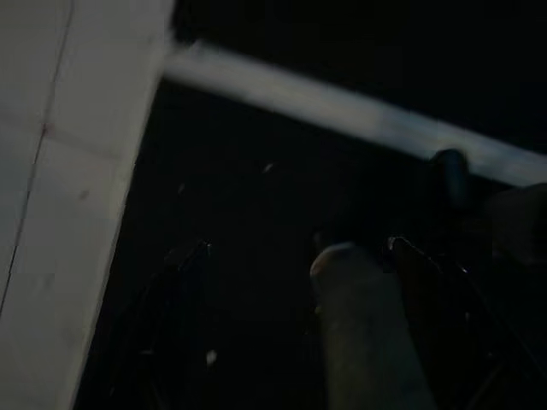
the camera and the spot at (18, 299) more than 1 m apart? Return a boolean.

false

I need to know: is the spot at (64, 286) over 1 m from the camera? Return a boolean.

false

How far off is the spot at (159, 149) from whoever took this picture?

approximately 0.586 m

